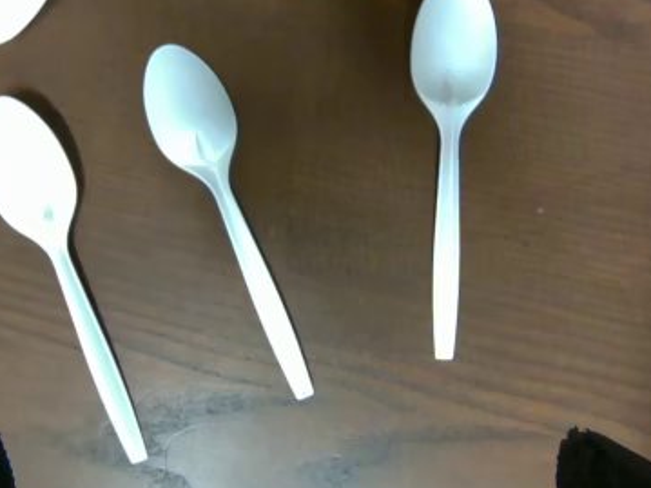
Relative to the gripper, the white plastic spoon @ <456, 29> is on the right.
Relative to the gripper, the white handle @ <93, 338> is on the left.
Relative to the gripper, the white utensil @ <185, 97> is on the left.
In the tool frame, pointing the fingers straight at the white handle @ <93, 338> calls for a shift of 8 centimeters to the left and 8 centimeters down.
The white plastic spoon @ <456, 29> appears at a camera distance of 25 centimeters.
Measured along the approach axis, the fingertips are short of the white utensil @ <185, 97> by 19 centimeters.
